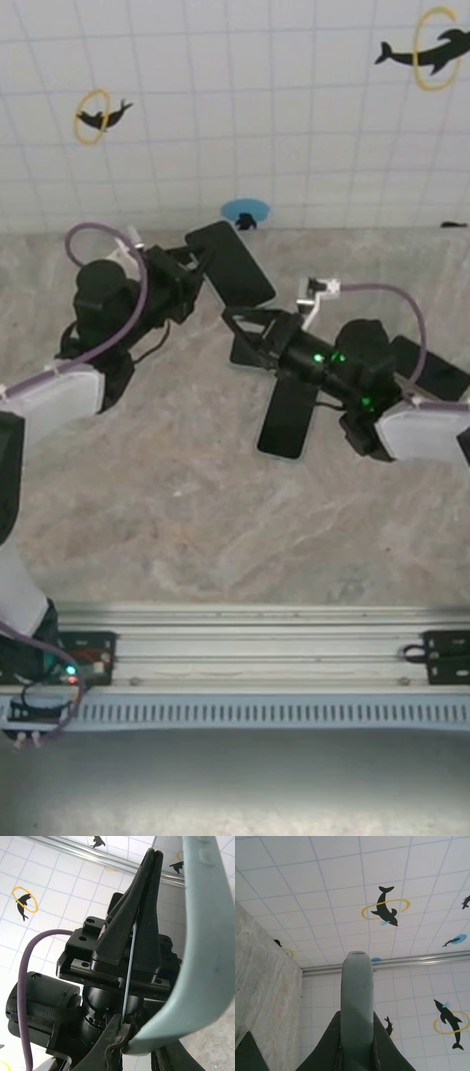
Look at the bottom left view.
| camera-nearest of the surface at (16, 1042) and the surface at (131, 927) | The surface at (131, 927) |
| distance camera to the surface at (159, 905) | 67.6 centimetres |
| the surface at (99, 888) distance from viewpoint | 69.7 centimetres |
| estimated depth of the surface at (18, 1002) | 18.8 centimetres |
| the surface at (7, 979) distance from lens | 66.7 centimetres |
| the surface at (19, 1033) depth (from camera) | 20.2 centimetres |
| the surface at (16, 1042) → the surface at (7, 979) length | 20.8 centimetres |
